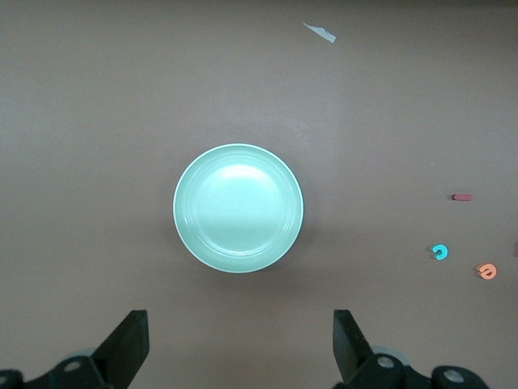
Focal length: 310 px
[request] how much left or right till im lined up with the green plate near (238, 207)
[1] left by 27 millimeters
[2] right by 27 millimeters
[reply] 1
[request] Along the approach vector, what's the offset from the TCP to the green plate near (238, 207)?
[1] 337 millimeters
[2] 505 millimeters
[reply] 1
[request] Where is the green plate near (238, 207) vertically relative to where my hand is pointing, in the wrist camera image, in millimeters?
[reply] up by 19 millimeters
